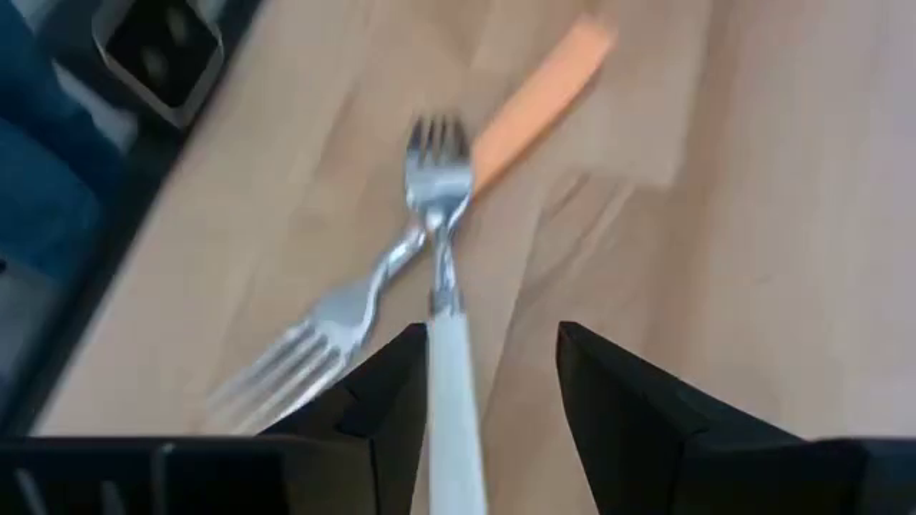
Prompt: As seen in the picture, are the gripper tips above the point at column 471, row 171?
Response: No.

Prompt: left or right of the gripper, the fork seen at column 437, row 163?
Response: Left, judging by the image.

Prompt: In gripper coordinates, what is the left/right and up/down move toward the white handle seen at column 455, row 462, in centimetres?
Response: It's 1.0 cm to the left and 5.0 cm down in the gripper's frame.

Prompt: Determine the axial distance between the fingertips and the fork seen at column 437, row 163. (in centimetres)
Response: Around 7.4 cm forward.

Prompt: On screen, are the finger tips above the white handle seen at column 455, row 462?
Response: Yes.

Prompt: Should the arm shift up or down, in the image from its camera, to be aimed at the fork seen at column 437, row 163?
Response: Nudge it up.

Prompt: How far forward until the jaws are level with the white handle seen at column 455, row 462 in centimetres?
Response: Approximately 1.3 cm.

